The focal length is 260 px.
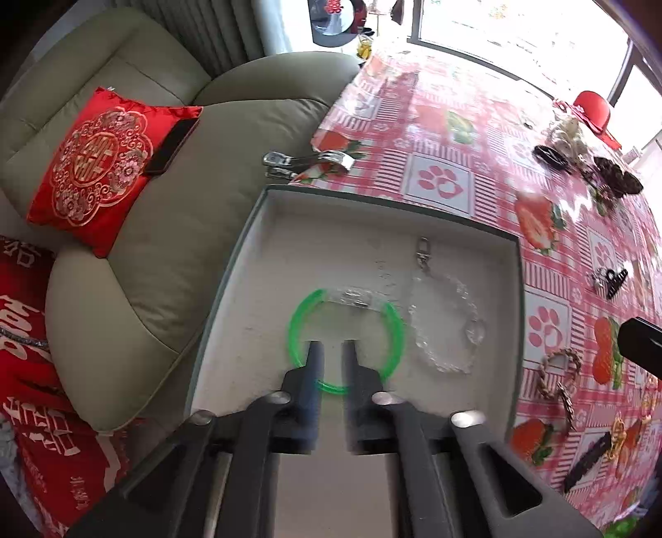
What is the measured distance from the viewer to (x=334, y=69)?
1.491 feet

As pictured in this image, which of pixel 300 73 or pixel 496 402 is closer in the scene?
pixel 496 402

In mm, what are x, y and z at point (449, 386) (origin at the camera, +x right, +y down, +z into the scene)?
(96, 87, 184)

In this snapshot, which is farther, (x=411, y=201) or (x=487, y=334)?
(x=411, y=201)

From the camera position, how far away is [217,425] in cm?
6.6

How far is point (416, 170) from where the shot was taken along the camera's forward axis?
272 mm

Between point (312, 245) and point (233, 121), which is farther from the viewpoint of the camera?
point (233, 121)

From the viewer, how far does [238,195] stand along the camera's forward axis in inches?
15.26

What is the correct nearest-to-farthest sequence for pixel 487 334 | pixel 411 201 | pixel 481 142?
pixel 487 334
pixel 411 201
pixel 481 142

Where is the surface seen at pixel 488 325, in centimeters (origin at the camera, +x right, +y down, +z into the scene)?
(13.9, 3.9, 19.6)

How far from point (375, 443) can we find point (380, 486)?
0.498ft

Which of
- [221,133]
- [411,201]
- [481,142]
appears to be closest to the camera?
[411,201]

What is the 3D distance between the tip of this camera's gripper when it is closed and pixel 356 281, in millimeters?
96

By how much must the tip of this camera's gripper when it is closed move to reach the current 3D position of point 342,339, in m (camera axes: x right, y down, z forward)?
(0.007, 0.011, 0.070)

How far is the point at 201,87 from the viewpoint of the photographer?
608 millimetres

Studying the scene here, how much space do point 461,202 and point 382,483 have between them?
0.292 metres

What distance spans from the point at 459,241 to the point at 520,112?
457 mm

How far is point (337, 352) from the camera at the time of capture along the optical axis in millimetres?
197

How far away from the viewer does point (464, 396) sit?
0.179m

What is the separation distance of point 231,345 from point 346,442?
0.123 meters

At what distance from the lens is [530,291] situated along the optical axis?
21.5 cm

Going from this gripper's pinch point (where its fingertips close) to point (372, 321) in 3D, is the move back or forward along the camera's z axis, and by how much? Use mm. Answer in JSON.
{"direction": "forward", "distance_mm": 74}

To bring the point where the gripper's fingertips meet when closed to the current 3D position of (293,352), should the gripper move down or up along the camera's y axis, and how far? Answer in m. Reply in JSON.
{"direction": "down", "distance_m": 0.021}

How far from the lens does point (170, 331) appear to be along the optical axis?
332mm

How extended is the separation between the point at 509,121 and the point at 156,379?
30.77 inches

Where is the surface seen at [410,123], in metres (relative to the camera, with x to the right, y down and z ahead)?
(0.112, -0.229, 0.306)

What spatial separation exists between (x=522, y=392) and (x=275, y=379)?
23.2 cm
